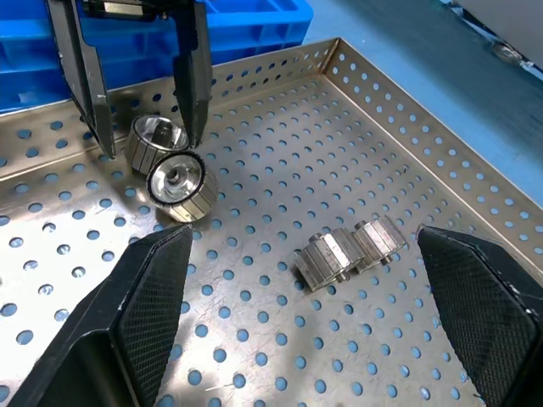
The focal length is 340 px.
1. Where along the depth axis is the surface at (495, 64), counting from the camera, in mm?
Close to 497 mm.
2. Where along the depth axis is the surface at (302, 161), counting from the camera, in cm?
I'd estimate 24.7 cm.
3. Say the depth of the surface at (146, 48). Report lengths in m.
Roughly 0.194 m from the viewpoint.
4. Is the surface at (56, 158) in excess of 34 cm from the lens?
No
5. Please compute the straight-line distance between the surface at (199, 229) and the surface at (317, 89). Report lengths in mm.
It's about 189 mm.
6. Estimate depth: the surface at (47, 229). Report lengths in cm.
Roughly 16.4 cm.
